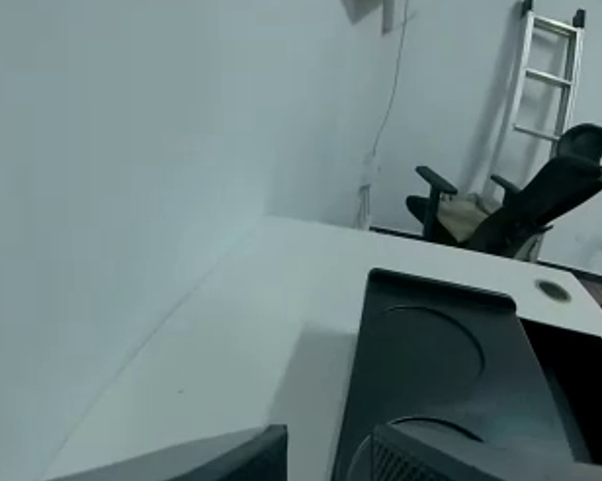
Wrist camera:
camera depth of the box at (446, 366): 15.9 cm
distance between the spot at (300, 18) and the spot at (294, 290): 52.8 cm
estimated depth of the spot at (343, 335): 28.2 cm
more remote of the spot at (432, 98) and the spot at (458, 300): The spot at (432, 98)
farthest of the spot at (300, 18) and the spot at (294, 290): The spot at (300, 18)
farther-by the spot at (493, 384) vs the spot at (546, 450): 4.4 cm
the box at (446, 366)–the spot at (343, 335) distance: 13.3 cm
